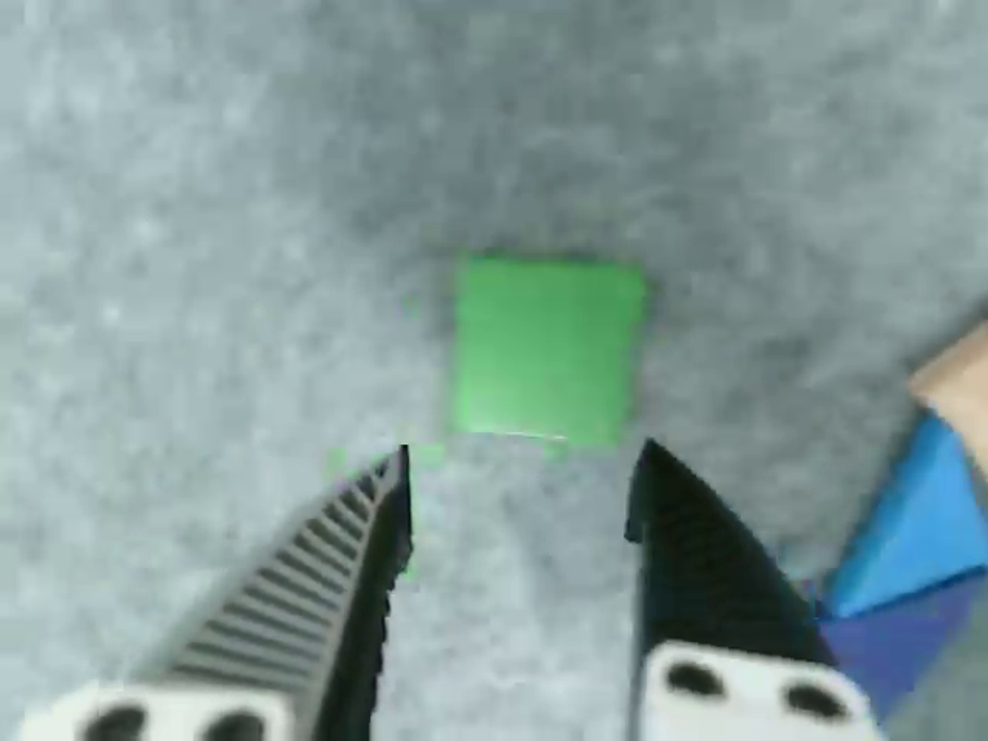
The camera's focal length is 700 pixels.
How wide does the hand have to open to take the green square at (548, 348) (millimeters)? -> 37
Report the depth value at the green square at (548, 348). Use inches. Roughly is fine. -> 5
